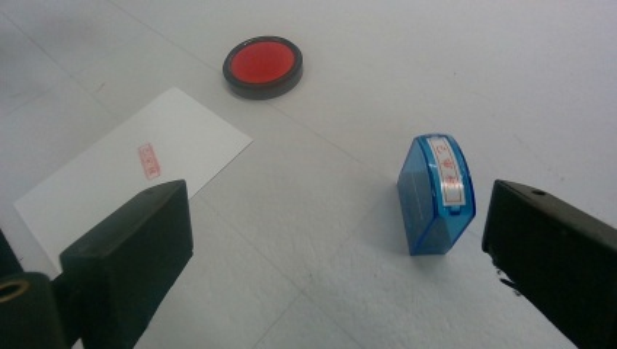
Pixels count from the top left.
The straight-line distance between the stamp near (x=437, y=192) and the paper near (x=131, y=175) is 211mm.
A straight line from the spot at pixel (x=463, y=102) to the spot at pixel (x=336, y=223) would be 140mm long.
The depth of the paper near (x=131, y=175) is 235mm.
When the spot at pixel (x=214, y=93) and the stamp near (x=437, y=192) are compared by camera distance, the farther is the spot at pixel (x=214, y=93).
The spot at pixel (x=336, y=223) is at a depth of 200mm.
